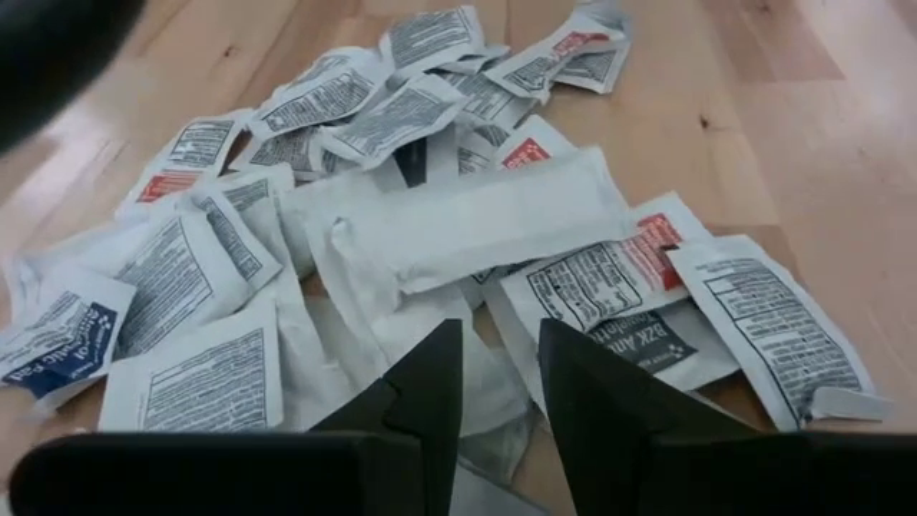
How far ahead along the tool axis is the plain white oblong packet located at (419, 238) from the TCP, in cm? 3.3 centimetres
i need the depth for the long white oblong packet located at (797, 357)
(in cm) 11.2 centimetres
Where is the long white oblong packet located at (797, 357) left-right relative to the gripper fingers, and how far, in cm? 7.2 centimetres to the right
